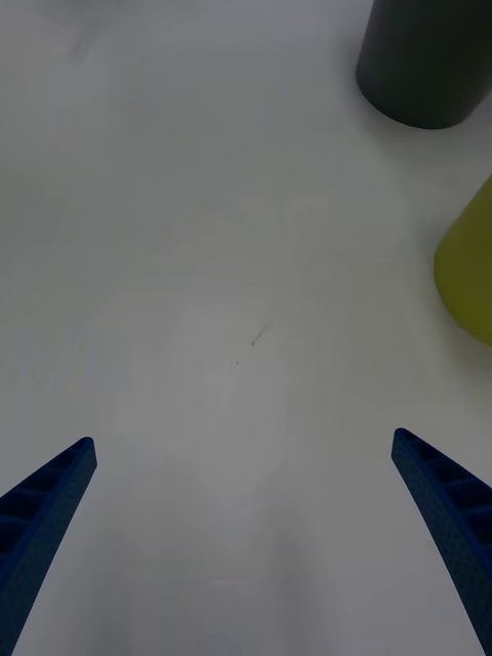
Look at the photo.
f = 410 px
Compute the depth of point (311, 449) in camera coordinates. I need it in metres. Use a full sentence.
Relative to the camera, point (311, 449) sits at a depth of 0.330 m.
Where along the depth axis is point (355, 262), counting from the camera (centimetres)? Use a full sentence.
The estimated depth of point (355, 262) from the camera is 40.6 cm.
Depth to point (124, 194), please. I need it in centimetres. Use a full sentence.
From the lens, point (124, 194) is about 40.3 cm away.
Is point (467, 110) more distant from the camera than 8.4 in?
yes
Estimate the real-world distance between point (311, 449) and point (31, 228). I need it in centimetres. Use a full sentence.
The 3D distance between point (311, 449) and point (31, 228) comes to 32.5 cm.
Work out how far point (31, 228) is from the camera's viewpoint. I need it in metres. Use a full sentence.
Measured from the camera, point (31, 228) is 0.378 m away.
